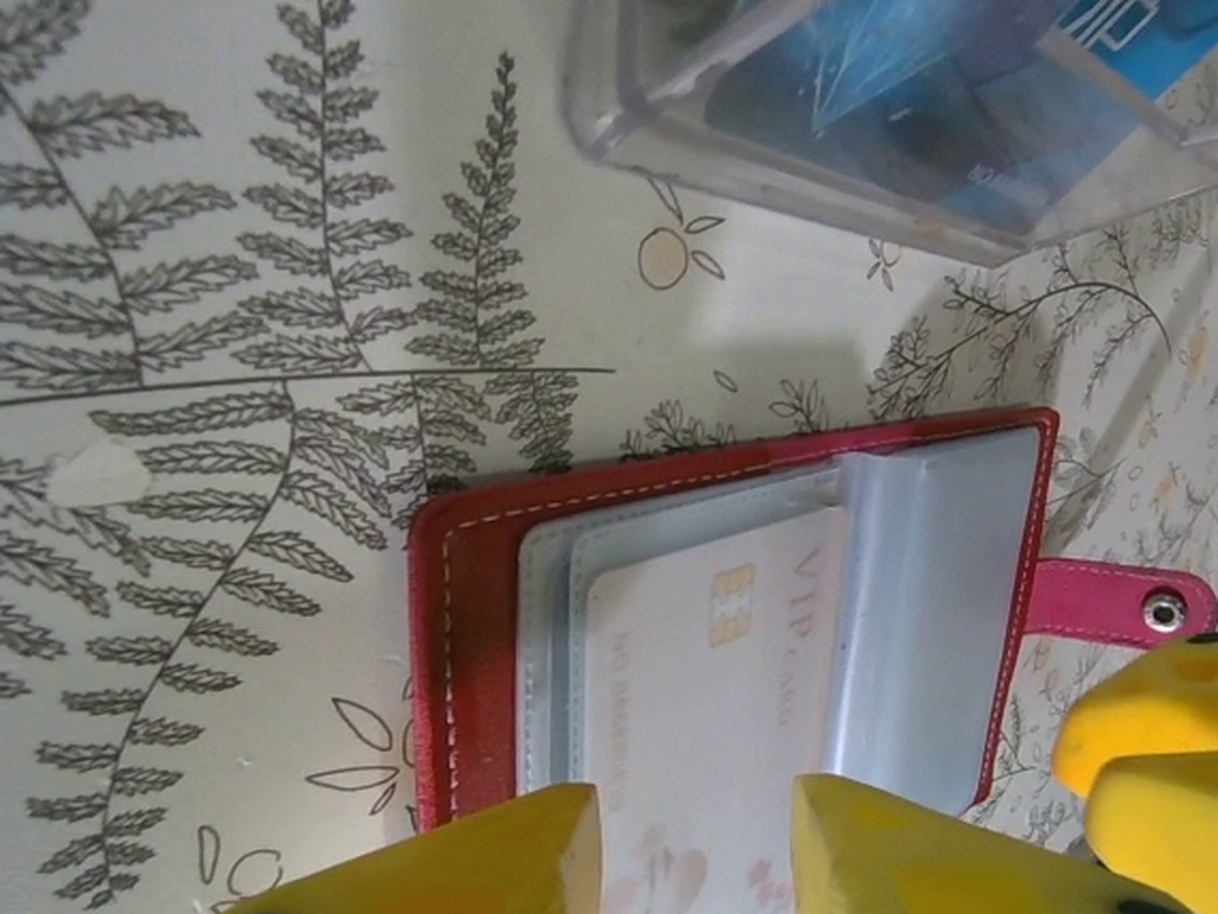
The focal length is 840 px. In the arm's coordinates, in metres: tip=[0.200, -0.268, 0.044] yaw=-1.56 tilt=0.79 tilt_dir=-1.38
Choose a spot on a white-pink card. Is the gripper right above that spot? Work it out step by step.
White-pink card: at (707, 643)
Spot straight below the gripper: (581, 745)
Gap right in the picture ≈ 0.023 m
Gap up in the picture ≈ 0.006 m
Picture right, in the arm's axes = (cos(yaw), sin(yaw)) = (cos(-1.56), sin(-1.56)) = (0.011, -1.000)
Picture up, in the arm's axes = (-sin(yaw), cos(yaw)) = (1.000, 0.011)
Move = gap right × picture right + gap up × picture up = 0.023 × (0.011, -1.000) + 0.006 × (1.000, 0.011) = (0.006, -0.023) m
Goal = tip + move = (0.200, -0.268) + (0.006, -0.023) = (0.206, -0.291) m
Distance to move = √(0.006² + (-0.023)²) = 0.024 m
Lined up (within 0.02 m)? 0.024 ≥ 0.02, so no
